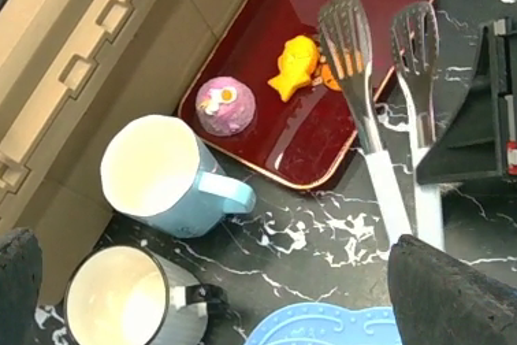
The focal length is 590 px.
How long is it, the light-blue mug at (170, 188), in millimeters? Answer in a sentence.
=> Judging from the image, the light-blue mug at (170, 188) is about 111 millimeters long.
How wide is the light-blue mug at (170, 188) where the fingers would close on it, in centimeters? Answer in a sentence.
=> The real-world width of the light-blue mug at (170, 188) is close to 7.3 centimeters.
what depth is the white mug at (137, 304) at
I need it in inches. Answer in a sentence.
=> The camera sees the white mug at (137, 304) at a depth of 17.3 inches.
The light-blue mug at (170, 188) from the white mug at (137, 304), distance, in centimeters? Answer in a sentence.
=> The white mug at (137, 304) lies at a distance from the light-blue mug at (170, 188) of about 9.0 centimeters.
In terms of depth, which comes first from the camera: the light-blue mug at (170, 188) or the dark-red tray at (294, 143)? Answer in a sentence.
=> Comparing the light-blue mug at (170, 188) and the dark-red tray at (294, 143), the smaller distance from the camera belongs to the light-blue mug.
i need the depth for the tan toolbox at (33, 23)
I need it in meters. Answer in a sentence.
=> In camera coordinates, the tan toolbox at (33, 23) has a depth of 0.398 meters.
